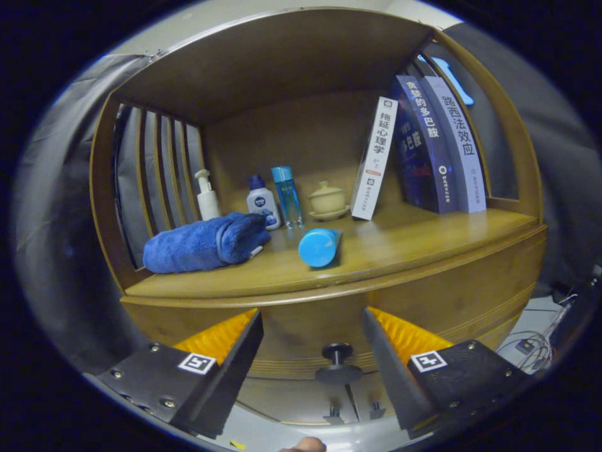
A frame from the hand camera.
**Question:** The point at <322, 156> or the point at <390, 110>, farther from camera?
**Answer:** point at <322, 156>

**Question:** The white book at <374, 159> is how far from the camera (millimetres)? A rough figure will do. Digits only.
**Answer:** 292

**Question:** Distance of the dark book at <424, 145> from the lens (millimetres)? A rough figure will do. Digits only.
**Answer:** 237

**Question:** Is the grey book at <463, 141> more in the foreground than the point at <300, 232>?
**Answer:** Yep

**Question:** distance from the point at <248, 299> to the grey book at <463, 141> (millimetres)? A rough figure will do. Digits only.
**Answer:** 325

